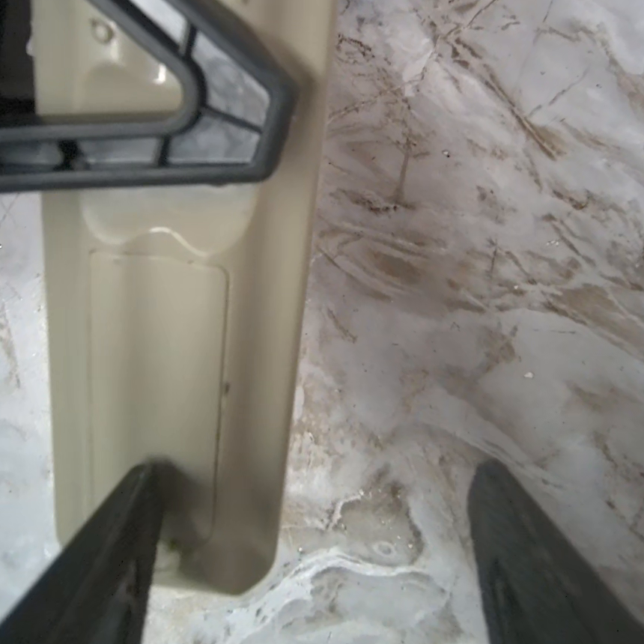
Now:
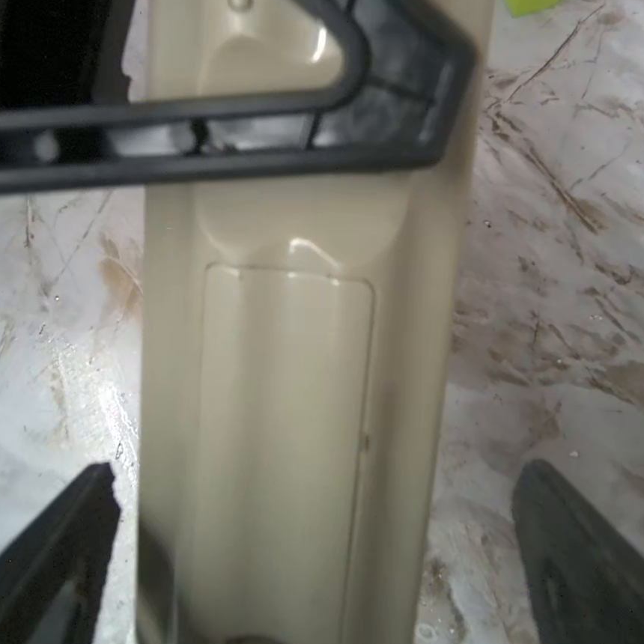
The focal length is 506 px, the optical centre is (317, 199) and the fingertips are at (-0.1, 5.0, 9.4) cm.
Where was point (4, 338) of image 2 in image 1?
out of view
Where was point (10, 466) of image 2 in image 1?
out of view
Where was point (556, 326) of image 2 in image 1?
[514, 253]
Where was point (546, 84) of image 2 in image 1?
[507, 8]
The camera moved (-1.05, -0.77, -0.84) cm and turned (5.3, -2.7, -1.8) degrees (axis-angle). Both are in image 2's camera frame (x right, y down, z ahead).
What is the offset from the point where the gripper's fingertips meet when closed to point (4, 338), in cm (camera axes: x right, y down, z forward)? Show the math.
Match in image 1: out of view, so can't triangulate
Estimated depth ≈ 25.0 cm
Right of the camera ≈ -15.5 cm
Down from the camera ≈ 6.4 cm
From the fingertips = (right, down, depth) − fingertips = (-15.5, 6.4, 25.0) − (-0.1, 5.0, 9.4) = (-15.4, 1.4, 15.6) cm
Between the fingers? no
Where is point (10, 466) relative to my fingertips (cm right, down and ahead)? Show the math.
Match in image 1: out of view, so can't triangulate
Estimated depth ≈ 22.9 cm
Right of the camera ≈ -13.9 cm
Down from the camera ≈ 11.3 cm
From the fingertips = (right, down, depth) − fingertips = (-13.9, 11.3, 22.9) − (-0.1, 5.0, 9.4) = (-13.8, 6.3, 13.5) cm
Between the fingers? no
